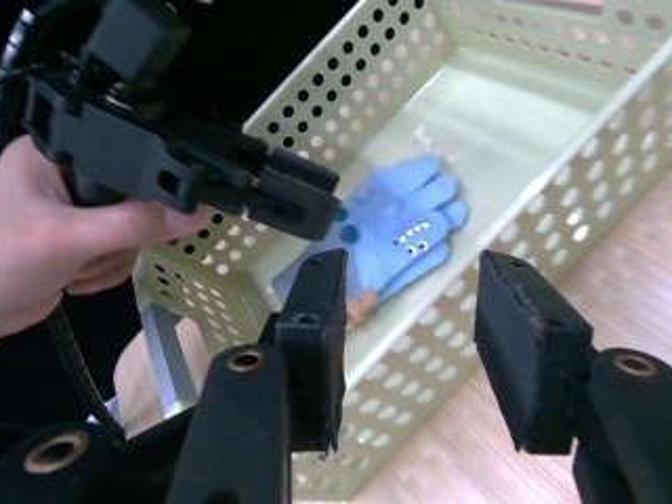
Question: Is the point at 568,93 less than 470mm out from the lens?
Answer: Yep.

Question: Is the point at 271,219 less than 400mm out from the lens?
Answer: Yep.

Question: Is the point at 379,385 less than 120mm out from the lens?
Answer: Nope.

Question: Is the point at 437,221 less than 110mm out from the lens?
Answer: Nope.

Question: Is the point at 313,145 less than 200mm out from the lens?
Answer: Nope.

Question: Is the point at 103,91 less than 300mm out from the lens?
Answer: Yep.

